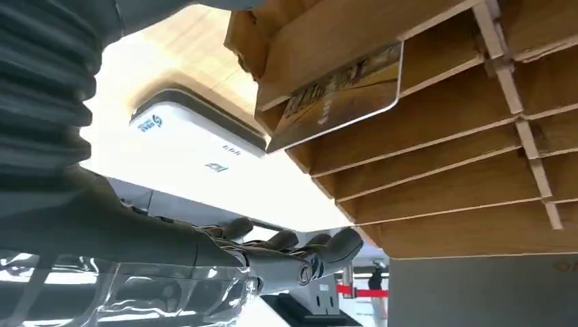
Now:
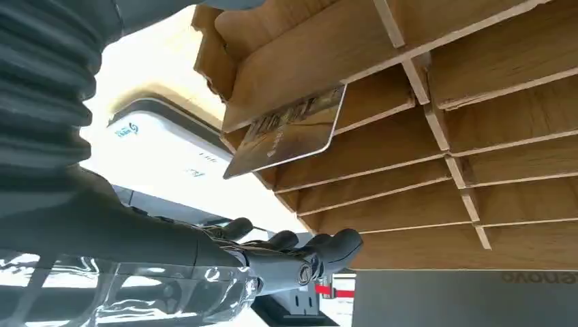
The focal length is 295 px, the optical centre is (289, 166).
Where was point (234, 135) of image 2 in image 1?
[269, 114]
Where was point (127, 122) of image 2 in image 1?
[150, 115]
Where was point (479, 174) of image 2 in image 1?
[555, 141]
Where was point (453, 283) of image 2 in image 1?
[499, 273]
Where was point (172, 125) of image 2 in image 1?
[195, 116]
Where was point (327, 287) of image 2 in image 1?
[348, 287]
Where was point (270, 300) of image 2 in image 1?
[291, 300]
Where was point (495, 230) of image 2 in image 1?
[569, 207]
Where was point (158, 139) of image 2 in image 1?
[181, 132]
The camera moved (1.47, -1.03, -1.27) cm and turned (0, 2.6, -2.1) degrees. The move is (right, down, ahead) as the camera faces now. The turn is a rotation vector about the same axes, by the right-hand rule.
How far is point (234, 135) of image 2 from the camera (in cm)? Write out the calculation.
Same point in image 1: (269, 114)
Lens distortion: small
Corrected for the turn = (269, 114) rotated by (0, -2.6, 2.1) degrees = (257, 113)
Parallax in x = 257 − 234 = 23 px
Pixels from centre = 257 − 289 = -32 px
Depth = (focal length × move right − pixels from centre × move ahead) ÷ parallax = (295 × 1.47 − (-32) × (-1.27)) ÷ 23 = (433.65 − 40.64) ÷ 23 = 393.01 ÷ 23 = 17.1 cm
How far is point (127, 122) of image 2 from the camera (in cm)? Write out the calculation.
Same point in image 1: (150, 115)
Lens distortion: small
Corrected for the turn = (150, 115) rotated by (0, -2.6, 2.1) degrees = (135, 108)
Parallax in y = 108 − 122 = -14 px
Pixels from centre = 108 − 166 = -58 px
Depth = (focal length × move down − pixels from centre × move ahead) ÷ parallax = (295 × (-1.03) − (-58) × (-1.27)) ÷ (-14) = (-303.85 − 73.66) ÷ (-14) = -377.51 ÷ (-14) = 27.0 cm
